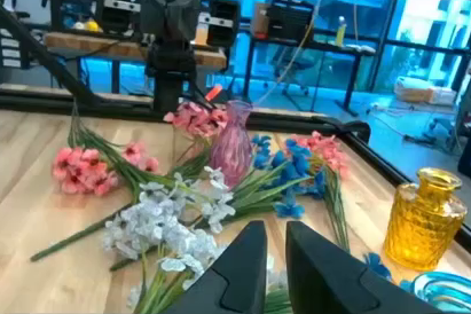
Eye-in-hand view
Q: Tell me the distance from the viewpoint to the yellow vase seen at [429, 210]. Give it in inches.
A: 14.7
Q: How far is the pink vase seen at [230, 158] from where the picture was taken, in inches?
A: 19.8
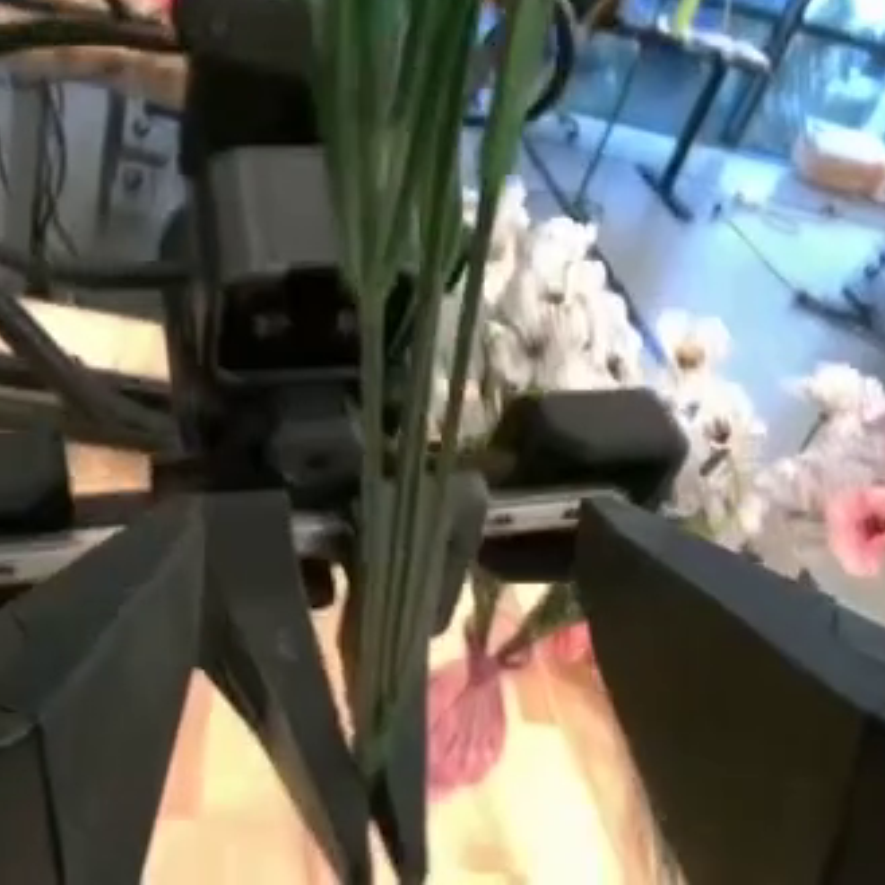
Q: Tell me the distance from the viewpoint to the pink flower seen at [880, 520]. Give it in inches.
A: 11.4
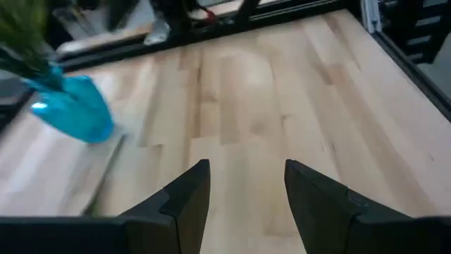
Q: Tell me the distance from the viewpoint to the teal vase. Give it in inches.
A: 12.8
